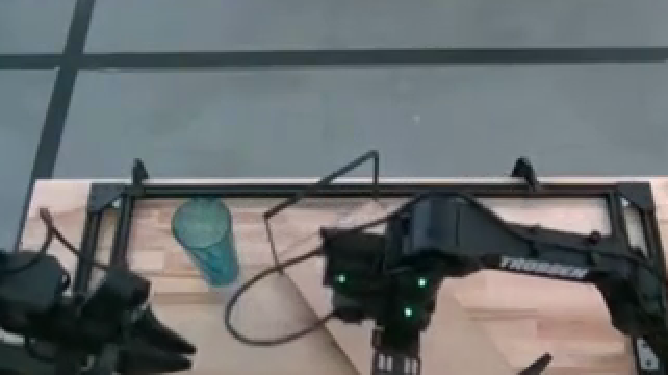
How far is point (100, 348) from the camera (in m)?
0.726
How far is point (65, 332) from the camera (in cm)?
71.2
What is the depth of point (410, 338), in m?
0.779
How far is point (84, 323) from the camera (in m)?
0.716
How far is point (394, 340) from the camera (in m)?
0.769
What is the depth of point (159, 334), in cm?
77.7
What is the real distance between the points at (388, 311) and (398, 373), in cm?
7.4
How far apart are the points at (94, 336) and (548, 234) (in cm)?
49.0
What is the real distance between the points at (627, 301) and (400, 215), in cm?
25.1
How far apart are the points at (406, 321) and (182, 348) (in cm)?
26.7
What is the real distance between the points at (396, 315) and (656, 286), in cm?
28.4
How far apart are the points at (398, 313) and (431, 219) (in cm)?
15.3
